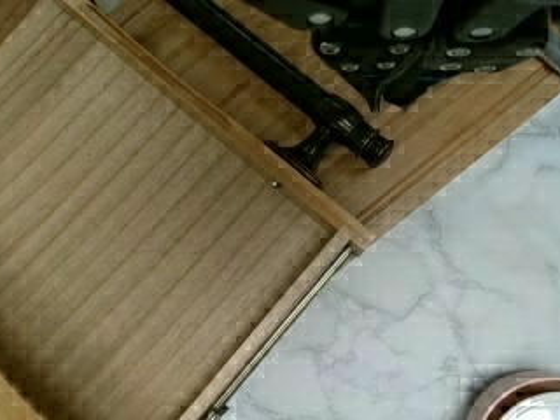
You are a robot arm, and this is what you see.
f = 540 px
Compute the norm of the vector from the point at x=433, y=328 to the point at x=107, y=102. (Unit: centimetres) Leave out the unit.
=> 33
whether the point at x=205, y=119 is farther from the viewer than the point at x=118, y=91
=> no
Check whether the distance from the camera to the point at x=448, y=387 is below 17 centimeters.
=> no
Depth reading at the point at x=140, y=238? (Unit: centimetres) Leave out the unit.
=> 44
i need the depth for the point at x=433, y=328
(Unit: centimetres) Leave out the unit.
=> 43
